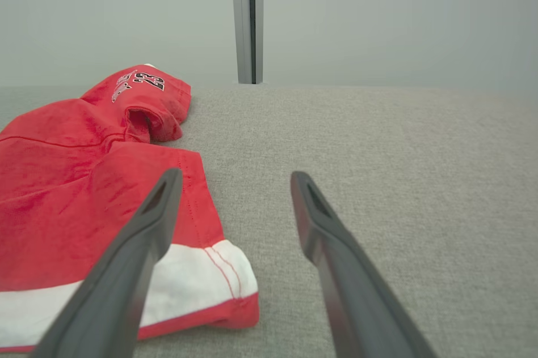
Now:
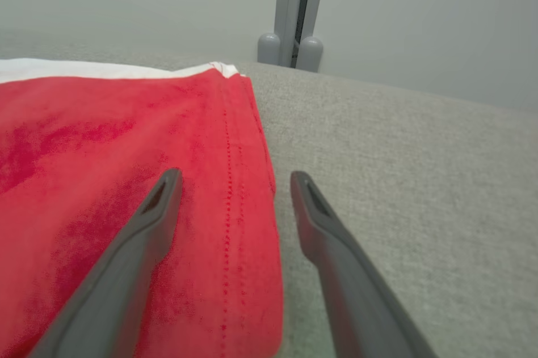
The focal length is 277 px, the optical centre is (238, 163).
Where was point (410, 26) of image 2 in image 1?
[319, 67]
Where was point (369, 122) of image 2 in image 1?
[282, 90]
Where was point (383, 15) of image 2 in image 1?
[302, 63]
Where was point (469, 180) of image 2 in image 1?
[319, 98]
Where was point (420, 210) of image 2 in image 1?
[298, 104]
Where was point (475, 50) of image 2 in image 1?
[360, 75]
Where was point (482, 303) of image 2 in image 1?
[317, 118]
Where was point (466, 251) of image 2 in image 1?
[313, 110]
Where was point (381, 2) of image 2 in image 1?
[298, 56]
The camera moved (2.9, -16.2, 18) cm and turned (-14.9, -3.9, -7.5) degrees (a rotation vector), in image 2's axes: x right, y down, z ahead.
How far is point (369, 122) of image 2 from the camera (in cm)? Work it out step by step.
In image 1: (282, 90)
Lens distortion: small
Without the rotation = (282, 90) rotated by (14.9, 3.9, 7.5) degrees = (323, 12)
Shift in y = 12 - 122 = -110 px
Pixels from centre = 12 - 163 = -151 px
Depth = (focal length * move down - pixels from centre * move ahead) / shift = (277 * (-16.2) - (-151) * 18) / (-110) = (-4487.4 - (-2718)) / (-110) = -1769.4 / (-110) = 16.1 cm
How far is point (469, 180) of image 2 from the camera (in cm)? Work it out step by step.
In image 1: (319, 98)
Lens distortion: too large to triangulate
Estimated depth ≈ 13.2 cm
